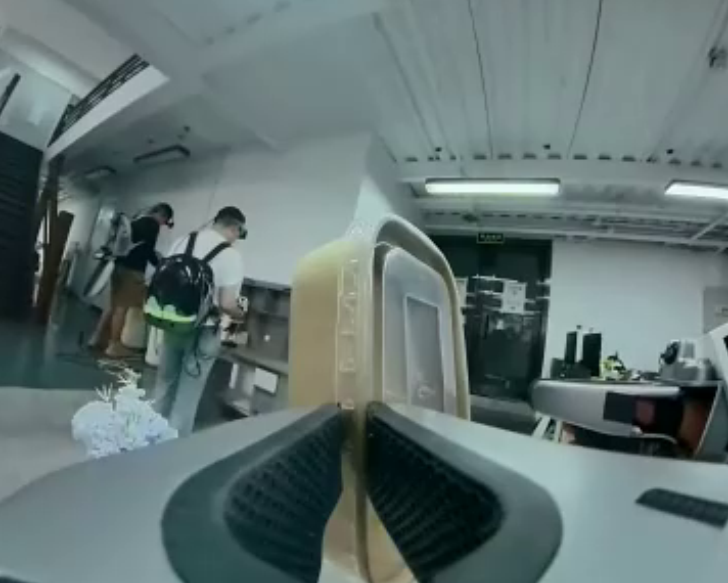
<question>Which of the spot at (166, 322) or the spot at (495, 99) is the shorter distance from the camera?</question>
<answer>spot at (166, 322)</answer>
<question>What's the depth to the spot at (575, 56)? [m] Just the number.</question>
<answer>1.51</answer>
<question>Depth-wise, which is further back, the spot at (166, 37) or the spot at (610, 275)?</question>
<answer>spot at (610, 275)</answer>
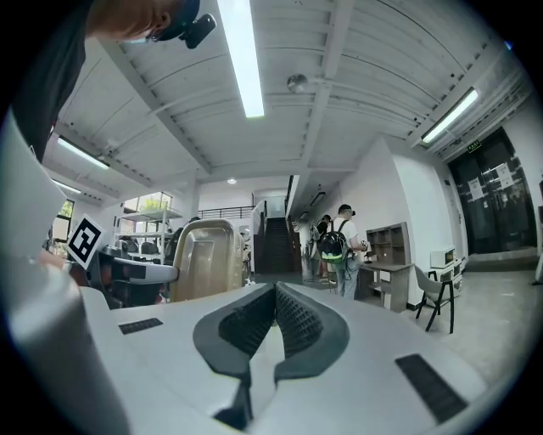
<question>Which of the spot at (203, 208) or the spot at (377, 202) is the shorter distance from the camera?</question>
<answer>spot at (377, 202)</answer>
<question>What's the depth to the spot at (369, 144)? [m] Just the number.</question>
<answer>2.04</answer>
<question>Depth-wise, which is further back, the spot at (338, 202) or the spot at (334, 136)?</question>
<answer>spot at (338, 202)</answer>
